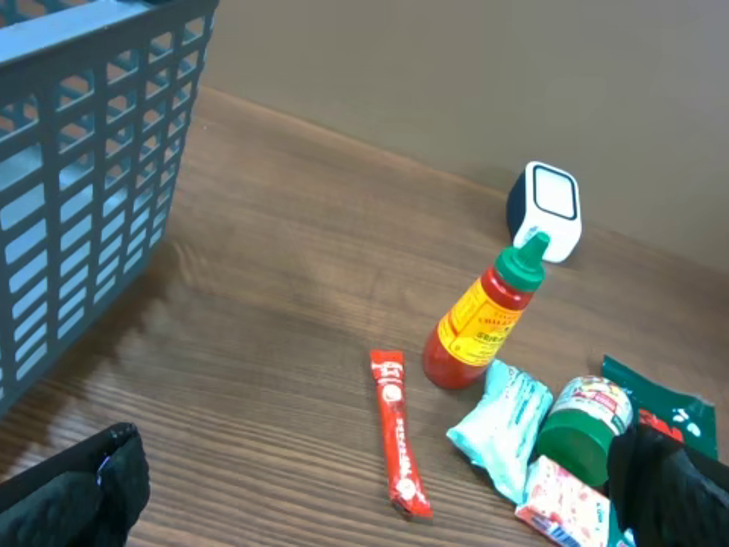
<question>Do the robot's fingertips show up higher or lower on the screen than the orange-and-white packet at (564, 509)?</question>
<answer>higher</answer>
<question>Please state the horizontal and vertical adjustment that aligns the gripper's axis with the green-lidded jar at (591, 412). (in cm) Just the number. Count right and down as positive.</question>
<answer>+18.7, +23.6</answer>
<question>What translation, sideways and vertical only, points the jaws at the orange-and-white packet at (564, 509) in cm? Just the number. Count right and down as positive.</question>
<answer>+14.8, +28.1</answer>
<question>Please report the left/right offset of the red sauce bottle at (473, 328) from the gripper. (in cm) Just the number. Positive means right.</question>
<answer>+7.7</answer>
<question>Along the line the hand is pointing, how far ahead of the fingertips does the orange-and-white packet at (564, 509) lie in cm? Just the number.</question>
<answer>20.8</answer>
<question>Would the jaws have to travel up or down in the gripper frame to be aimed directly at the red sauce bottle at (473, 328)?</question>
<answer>down</answer>
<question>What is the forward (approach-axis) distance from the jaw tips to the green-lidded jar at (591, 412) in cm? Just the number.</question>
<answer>27.5</answer>
